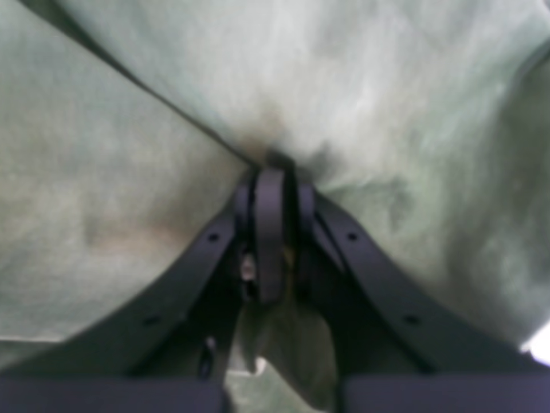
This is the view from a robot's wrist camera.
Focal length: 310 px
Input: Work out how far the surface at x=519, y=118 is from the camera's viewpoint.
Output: About 4.3 inches.
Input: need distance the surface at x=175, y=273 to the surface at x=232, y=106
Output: I get 2.5 inches.
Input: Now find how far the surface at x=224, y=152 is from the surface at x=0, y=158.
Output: Somewhere around 2.9 inches.
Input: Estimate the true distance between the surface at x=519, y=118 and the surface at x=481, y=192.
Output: Close to 1.1 inches.
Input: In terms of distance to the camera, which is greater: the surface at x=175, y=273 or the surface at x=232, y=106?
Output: the surface at x=232, y=106
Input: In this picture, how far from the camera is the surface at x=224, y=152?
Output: Approximately 4.6 inches.
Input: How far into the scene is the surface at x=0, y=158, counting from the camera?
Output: Its depth is about 4.2 inches.
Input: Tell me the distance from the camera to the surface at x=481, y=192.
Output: Around 4.6 inches.
